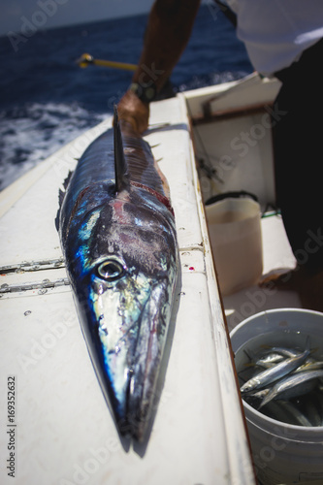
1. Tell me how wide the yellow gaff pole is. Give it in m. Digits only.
0.03
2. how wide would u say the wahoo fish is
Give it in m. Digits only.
0.19
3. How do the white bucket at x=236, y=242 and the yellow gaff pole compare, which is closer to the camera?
white bucket
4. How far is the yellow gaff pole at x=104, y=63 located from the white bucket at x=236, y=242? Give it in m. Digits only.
1.40
